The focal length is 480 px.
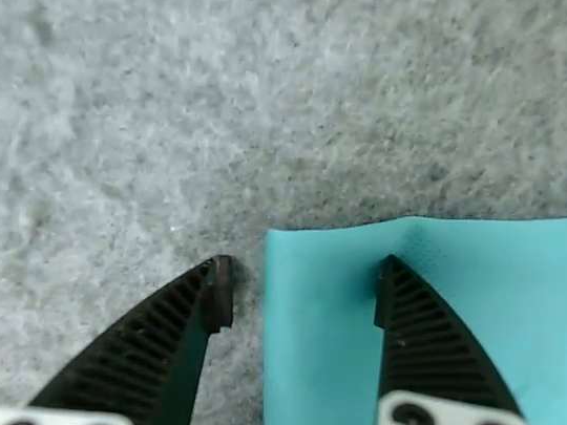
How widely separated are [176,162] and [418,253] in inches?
2.55

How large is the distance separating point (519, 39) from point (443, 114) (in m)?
0.024

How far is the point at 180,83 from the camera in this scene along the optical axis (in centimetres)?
10.6

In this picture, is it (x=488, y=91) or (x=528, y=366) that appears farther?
(x=528, y=366)

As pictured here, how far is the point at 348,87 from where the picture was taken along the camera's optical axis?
113mm

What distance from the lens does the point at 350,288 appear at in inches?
4.88

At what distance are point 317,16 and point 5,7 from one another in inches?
2.64

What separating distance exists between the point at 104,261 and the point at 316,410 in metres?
0.071

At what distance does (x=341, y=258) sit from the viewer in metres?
0.121

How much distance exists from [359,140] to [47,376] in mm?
104

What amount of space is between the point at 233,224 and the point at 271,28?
48 mm

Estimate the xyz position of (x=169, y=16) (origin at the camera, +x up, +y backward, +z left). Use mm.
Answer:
(43, -101, 25)

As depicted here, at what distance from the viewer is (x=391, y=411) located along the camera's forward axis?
0.078m

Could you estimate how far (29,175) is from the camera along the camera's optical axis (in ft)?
0.356

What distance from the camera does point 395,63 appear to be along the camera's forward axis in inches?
4.43

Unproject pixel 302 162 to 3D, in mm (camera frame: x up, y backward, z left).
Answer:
(12, -117, -5)

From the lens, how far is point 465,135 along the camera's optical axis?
0.121m

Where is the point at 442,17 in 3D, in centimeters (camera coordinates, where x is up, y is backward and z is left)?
(4.5, -11.1, -3.6)

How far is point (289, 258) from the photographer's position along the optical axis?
0.121m

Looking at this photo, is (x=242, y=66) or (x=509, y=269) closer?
(x=242, y=66)

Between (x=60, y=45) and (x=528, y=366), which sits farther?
(x=528, y=366)
